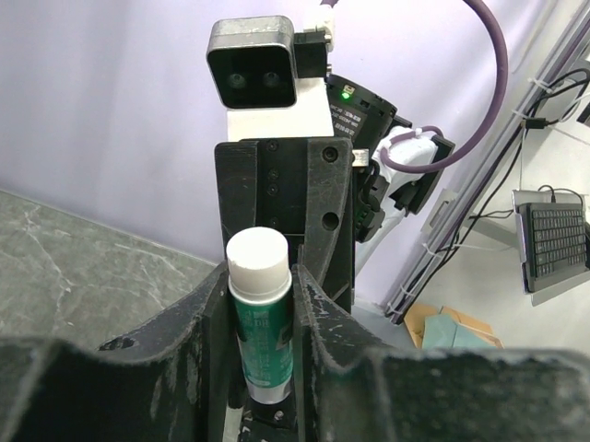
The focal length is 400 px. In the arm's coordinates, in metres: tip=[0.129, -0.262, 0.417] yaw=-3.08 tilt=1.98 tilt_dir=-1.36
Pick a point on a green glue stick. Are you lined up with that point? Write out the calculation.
Green glue stick: at (256, 250)
Where the gripper would land, going straight down: below the image
Error right in the image ≈ -0.009 m
Error up in the image ≈ -0.029 m (measured parallel to the ground, though from here the point appears above the landing spot)
Image right, in the arm's axes = (cos(yaw), sin(yaw)) = (cos(-3.08), sin(-3.08)) = (-0.998, -0.062)
Image up, in the arm's axes = (-sin(yaw), cos(yaw)) = (0.062, -0.998)
Move = error right · image right + error up · image up = -0.009 · (-0.998, -0.062) + (-0.029) · (0.062, -0.998) = (0.007, 0.030) m
Goal = tip + move = (0.129, -0.262) + (0.007, 0.030) = (0.136, -0.232) m
Distance to move = √(0.007² + 0.030²) = 0.031 m
Lined up (within 0.02 m)? 0.031 ≥ 0.02, so no
